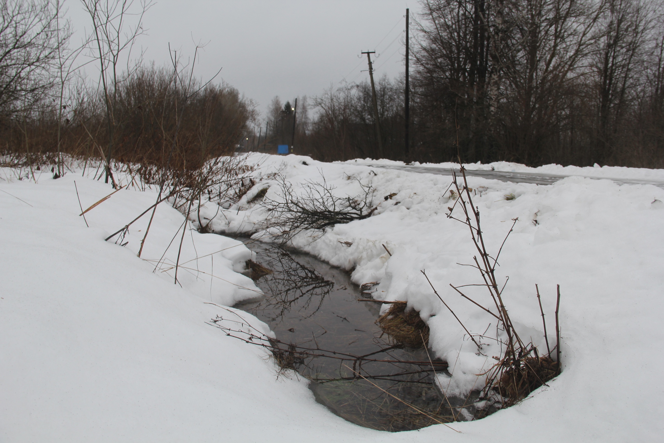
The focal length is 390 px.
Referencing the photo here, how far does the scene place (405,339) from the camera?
3.48 metres

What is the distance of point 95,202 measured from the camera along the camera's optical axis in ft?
13.9

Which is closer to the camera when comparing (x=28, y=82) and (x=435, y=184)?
(x=435, y=184)

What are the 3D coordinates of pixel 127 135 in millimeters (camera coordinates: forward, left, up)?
(9438, 4994, 2106)

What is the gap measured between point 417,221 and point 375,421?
3.84 m

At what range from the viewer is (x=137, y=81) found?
11.1 metres

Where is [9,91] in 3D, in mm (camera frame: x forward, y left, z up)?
(9781, 8158, 3291)

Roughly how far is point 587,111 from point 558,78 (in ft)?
9.10

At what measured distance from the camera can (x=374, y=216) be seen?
696cm

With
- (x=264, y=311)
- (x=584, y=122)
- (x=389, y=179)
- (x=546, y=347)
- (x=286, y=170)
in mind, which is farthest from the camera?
(x=584, y=122)

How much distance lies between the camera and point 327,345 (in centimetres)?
345

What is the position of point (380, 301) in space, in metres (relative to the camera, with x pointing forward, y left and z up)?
(3.65, -0.46, -0.76)

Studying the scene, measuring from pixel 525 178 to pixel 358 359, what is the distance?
18.5 feet

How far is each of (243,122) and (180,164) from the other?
3552 millimetres

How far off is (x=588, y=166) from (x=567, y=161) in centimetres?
150

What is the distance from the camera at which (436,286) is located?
354 centimetres

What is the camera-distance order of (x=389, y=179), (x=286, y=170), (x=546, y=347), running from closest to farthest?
(x=546, y=347), (x=389, y=179), (x=286, y=170)

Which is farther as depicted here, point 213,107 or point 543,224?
point 213,107

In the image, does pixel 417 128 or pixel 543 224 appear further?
pixel 417 128

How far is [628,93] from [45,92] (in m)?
22.7

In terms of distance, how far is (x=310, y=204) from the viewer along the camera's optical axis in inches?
303

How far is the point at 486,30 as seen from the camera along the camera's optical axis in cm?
1725

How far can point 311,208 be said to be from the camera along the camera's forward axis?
7449 mm
